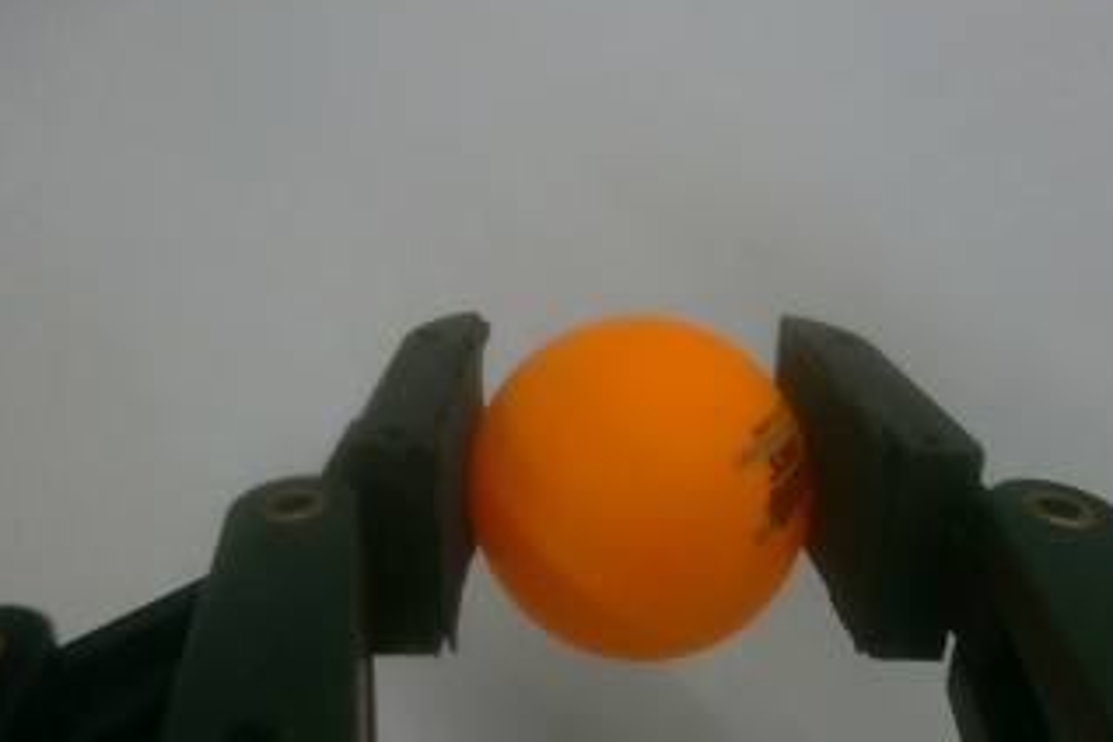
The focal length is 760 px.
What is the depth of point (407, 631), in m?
0.07
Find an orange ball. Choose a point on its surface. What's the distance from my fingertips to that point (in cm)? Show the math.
Where the fingertips would meet: at (618, 366), depth ≈ 11.2 cm
Orange ball: at (638, 481), depth ≈ 7.3 cm
Forward = object depth - fingertip depth = 7.3 - 11.2 = -3.9 cm
Right of the fingertips ≈ -0.1 cm
Down from the fingertips ≈ 0.9 cm
Distance = sqrt(forward^2 + right^2 + down^2) = sqrt((-3.9)^2 + (-0.1)^2 + 0.9^2) = 4.0 cm
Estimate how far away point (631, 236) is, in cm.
20.4
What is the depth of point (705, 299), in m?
0.19
